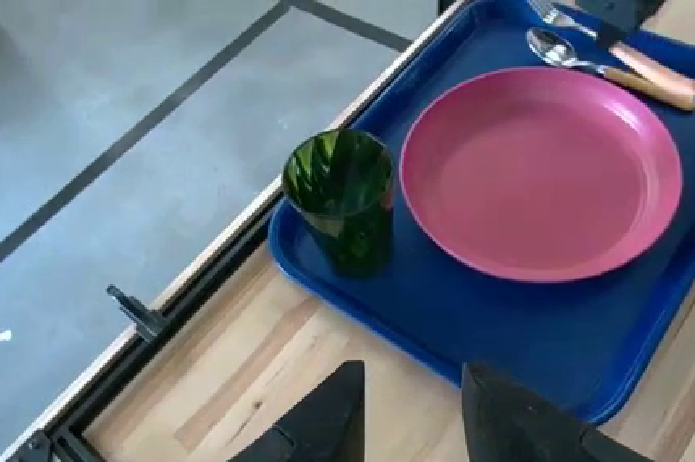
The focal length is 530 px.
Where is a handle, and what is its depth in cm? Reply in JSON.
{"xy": [679, 83], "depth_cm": 53.6}
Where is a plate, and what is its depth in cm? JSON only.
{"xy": [542, 184], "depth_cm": 50.9}
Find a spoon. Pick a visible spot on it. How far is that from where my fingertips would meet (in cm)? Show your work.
Where the fingertips would meet: at (421, 387), depth ~ 11.0 cm
Spoon: at (547, 42), depth ~ 58.0 cm
Ahead = object depth - fingertip depth = 58.0 - 11.0 = 47.0 cm
Right of the fingertips ~ 18.5 cm
Down from the fingertips ~ -30.2 cm
Total distance = sqrt(ahead**2 + right**2 + down**2) = sqrt(47.0**2 + 18.5**2 + (-30.2)**2) = 58.8 cm
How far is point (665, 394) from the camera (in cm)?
41.5
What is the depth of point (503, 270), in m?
0.44
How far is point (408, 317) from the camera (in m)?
0.47
